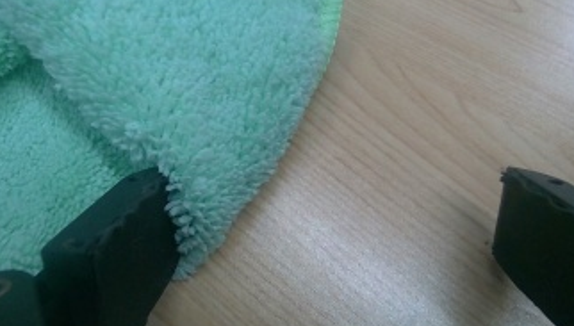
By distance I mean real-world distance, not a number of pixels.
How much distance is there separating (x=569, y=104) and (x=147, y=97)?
0.413 ft

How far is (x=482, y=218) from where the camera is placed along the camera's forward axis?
0.10 metres

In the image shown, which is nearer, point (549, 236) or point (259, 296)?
point (549, 236)

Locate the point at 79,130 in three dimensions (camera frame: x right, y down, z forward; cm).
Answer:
(-5.2, -0.8, 9.9)

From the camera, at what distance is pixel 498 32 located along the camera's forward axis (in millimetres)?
133

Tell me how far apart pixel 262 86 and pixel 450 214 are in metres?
0.06

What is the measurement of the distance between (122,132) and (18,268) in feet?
0.12

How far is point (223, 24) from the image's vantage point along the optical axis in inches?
4.04

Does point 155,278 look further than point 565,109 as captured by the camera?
No

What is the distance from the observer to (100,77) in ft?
0.32

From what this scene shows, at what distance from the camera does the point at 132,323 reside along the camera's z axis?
0.216 ft

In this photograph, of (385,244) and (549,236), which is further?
(385,244)

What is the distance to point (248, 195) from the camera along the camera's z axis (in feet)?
0.32

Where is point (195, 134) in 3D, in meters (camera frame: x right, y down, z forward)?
(-0.021, -0.007, 0.092)

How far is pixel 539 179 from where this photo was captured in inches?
3.05

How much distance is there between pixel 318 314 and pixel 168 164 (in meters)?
0.05

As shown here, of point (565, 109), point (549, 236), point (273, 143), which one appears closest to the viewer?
point (549, 236)

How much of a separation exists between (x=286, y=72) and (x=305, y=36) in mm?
13

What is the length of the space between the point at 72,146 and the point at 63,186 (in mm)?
10

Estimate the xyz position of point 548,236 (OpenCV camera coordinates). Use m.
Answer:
(0.050, 0.014, 0.071)

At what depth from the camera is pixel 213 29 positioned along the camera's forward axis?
10.2 cm

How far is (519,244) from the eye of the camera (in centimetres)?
7.8

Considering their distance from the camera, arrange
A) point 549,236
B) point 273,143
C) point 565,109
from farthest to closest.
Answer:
point 565,109 > point 273,143 > point 549,236
